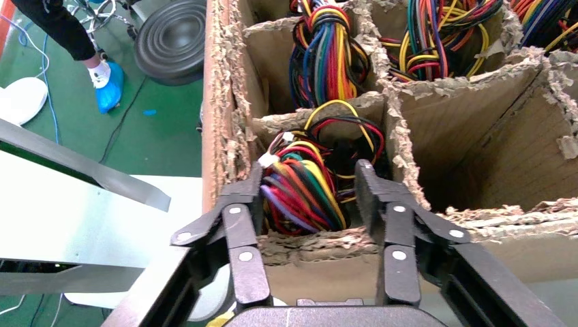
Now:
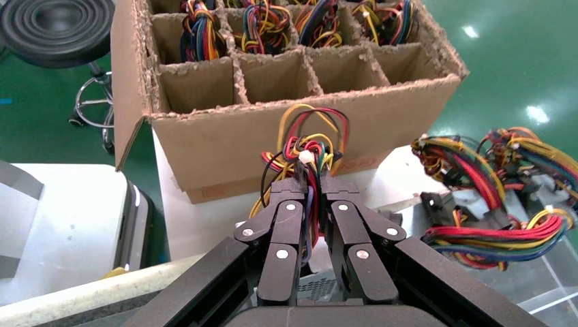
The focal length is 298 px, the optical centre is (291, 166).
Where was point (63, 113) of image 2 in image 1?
[192, 121]
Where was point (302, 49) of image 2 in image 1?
[543, 58]
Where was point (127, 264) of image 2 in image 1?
hidden
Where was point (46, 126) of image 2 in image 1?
[179, 133]
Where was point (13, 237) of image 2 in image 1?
[147, 250]
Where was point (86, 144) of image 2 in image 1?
hidden
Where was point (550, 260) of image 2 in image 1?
out of view
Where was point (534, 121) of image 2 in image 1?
out of view
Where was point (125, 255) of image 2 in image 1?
hidden
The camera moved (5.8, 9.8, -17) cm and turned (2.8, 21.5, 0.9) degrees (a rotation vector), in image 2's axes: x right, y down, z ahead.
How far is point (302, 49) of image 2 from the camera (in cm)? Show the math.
In image 1: (543, 58)
Lens distortion: small
Without the rotation = (543, 58) rotated by (-2.8, -21.5, -0.9) degrees = (389, 91)
Shift in x = 389 - 302 = 87 px
Pixels from centre = 389 - 291 = 98 px
Depth = (focal length * move right - pixels from centre * move ahead) / shift = (298 * 5.8 - 98 * (-17)) / 87 = (1728.4 - (-1666)) / 87 = 3394.4 / 87 = 39.0 cm
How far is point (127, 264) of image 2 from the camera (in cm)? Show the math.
In image 1: hidden, so can't triangulate
Depth ~ 98.1 cm
